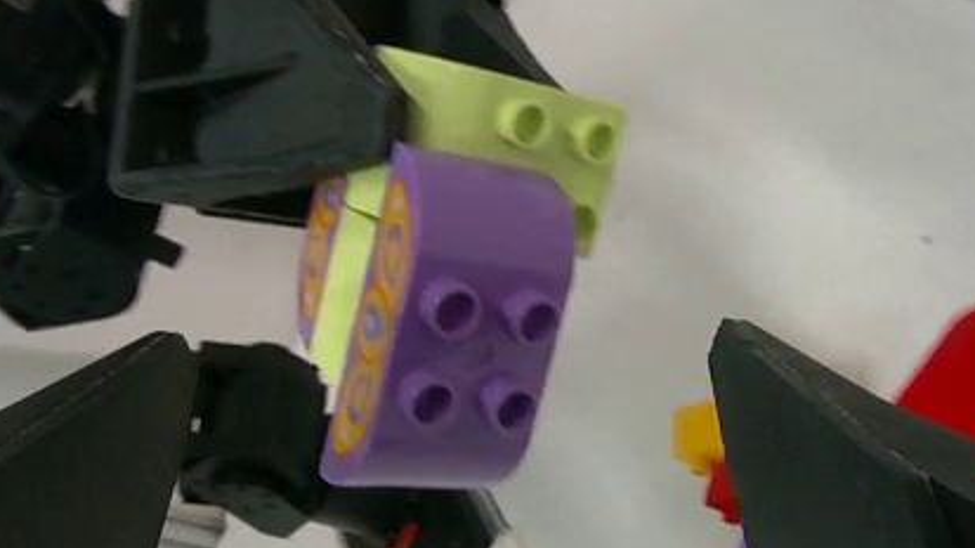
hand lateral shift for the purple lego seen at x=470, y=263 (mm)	right 3
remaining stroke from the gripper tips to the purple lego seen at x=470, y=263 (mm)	14
